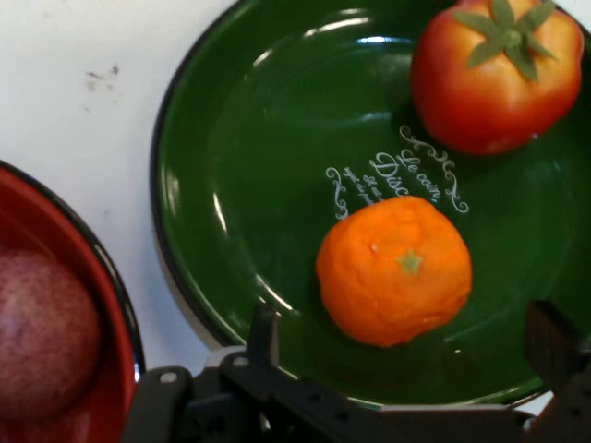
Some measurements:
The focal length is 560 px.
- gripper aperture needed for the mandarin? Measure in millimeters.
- Side to side, the width of the mandarin is about 62 millimeters.
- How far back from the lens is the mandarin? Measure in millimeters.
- The camera sees the mandarin at a depth of 211 millimeters.
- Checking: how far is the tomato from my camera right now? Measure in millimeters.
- The distance from the camera to the tomato comes out to 230 millimeters.
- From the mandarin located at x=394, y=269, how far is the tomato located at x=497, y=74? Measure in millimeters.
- The actual distance between the mandarin and the tomato is close to 92 millimeters.
